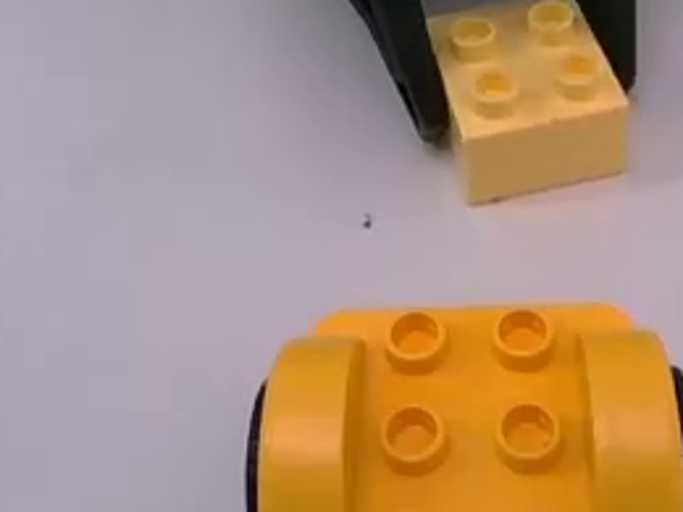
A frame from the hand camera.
**Question:** Estimate how far from the lens the yellow block @ (537, 98) is. Tell me briefly.
**Answer:** Depth: 19.5 centimeters.

**Question:** The yellow block @ (537, 98): how wide? Tell me briefly.
**Answer:** About 3.2 centimeters, judging by the image.

